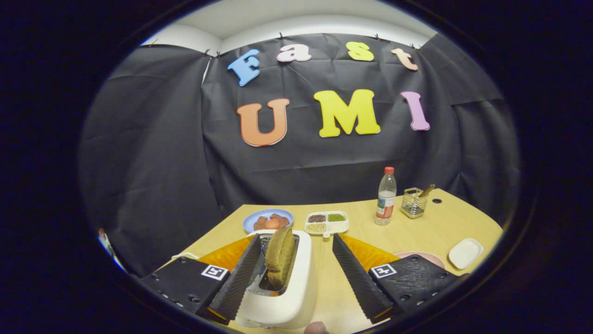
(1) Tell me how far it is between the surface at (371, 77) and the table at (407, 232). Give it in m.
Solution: 0.99 metres.
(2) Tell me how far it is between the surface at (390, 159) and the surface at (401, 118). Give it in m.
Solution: 0.31 metres.
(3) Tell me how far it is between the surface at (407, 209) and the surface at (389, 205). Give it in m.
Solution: 0.13 metres.
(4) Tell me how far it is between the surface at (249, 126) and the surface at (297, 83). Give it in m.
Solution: 0.42 metres.
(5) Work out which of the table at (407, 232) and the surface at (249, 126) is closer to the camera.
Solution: The table at (407, 232).
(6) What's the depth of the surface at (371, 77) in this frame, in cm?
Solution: 70 centimetres.
